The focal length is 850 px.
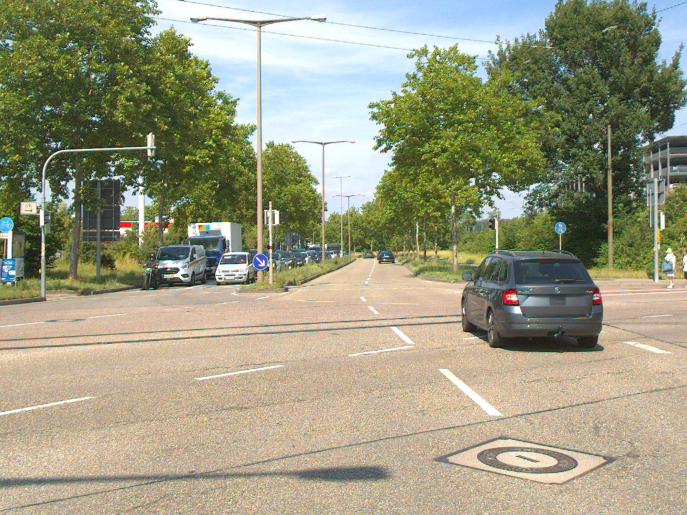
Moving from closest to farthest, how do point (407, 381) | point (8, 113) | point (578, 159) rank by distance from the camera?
1. point (407, 381)
2. point (8, 113)
3. point (578, 159)

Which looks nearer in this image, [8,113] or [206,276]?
[8,113]

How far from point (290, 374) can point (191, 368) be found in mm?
1382

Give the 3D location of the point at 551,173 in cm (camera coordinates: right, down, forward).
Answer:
(1294, -497, 5248)

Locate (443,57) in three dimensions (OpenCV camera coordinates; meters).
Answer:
(5.82, -11.17, 49.19)

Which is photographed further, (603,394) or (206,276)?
(206,276)

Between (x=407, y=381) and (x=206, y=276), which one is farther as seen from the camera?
(x=206, y=276)

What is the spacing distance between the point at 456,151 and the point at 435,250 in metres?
22.4

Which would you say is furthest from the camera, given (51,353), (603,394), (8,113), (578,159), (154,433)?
(578,159)

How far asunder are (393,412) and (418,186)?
5867 cm

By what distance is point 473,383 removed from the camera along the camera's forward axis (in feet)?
31.4

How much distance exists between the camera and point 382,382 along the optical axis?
969cm

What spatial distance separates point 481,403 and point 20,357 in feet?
23.5

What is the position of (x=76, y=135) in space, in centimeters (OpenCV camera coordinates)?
(-1155, -504, 3672)

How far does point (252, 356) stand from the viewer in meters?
12.1

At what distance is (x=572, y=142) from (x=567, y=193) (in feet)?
18.9

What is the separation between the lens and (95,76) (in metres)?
34.9

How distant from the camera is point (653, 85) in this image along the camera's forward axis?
2077 inches

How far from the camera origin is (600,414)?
25.4 ft

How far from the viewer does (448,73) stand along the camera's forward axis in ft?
158

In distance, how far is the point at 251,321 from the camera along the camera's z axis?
18.1m

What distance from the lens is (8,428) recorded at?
7188 mm

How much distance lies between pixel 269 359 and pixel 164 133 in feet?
98.6
